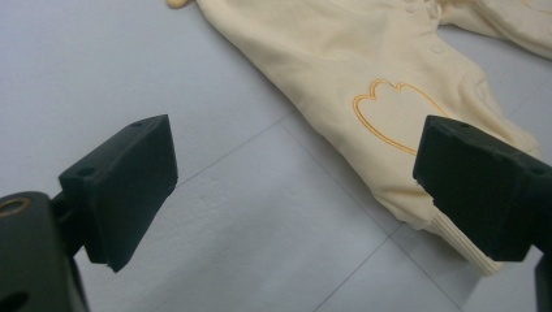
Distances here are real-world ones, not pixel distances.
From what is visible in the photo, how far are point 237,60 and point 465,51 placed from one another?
0.581 ft

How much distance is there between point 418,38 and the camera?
198mm

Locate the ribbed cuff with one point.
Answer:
(456, 237)

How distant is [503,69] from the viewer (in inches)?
8.30

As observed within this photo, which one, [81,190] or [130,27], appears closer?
[81,190]

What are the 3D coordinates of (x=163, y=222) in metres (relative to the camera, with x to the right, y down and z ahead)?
(-0.059, 0.035, 0.147)

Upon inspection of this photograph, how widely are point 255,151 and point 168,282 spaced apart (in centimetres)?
8.3

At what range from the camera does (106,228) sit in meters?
0.064

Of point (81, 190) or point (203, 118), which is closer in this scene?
point (81, 190)

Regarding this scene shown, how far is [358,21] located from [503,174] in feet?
0.521

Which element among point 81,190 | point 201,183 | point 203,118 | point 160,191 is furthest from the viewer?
point 203,118

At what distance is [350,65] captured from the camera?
0.577 ft

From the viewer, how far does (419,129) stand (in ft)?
0.510

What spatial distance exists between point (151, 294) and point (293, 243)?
0.071 m

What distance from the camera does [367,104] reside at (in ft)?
0.516

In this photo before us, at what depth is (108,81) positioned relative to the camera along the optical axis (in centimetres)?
19.2

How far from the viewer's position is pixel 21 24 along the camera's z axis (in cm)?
21.5

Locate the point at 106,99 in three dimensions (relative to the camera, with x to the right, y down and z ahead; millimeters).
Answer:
(-111, -37, 184)
